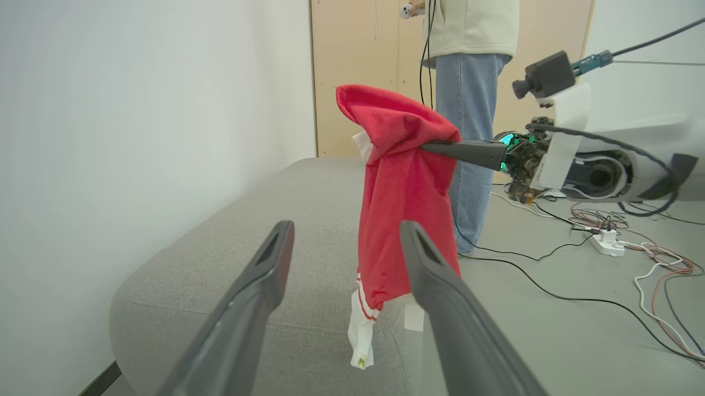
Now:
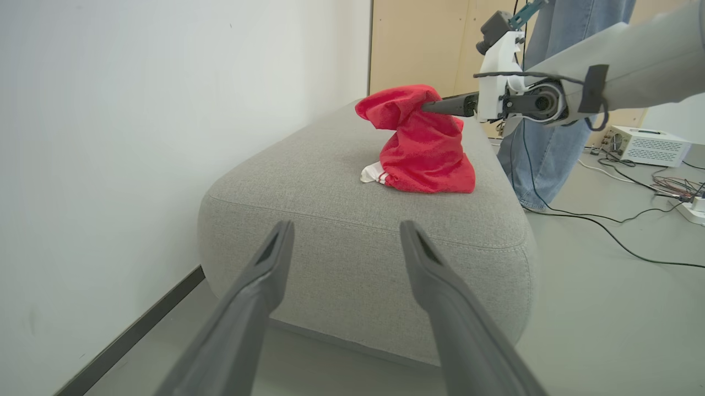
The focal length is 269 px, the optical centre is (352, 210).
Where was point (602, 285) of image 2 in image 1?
[518, 328]
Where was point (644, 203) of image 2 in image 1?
[563, 237]
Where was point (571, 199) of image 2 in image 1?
[497, 240]
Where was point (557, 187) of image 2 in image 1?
[477, 234]
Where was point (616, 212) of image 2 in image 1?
[534, 250]
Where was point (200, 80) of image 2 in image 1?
[120, 173]
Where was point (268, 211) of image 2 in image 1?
[167, 311]
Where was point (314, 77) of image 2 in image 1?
[250, 147]
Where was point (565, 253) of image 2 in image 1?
[487, 298]
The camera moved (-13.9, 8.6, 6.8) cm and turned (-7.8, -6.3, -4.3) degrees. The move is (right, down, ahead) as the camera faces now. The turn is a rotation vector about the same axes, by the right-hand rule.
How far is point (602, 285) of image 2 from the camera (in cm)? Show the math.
In image 1: (518, 328)
Lens distortion: too large to triangulate
Depth ≈ 75.6 cm
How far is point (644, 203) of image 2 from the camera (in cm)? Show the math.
In image 1: (563, 237)
Lens distortion: too large to triangulate
Depth ≈ 118.1 cm
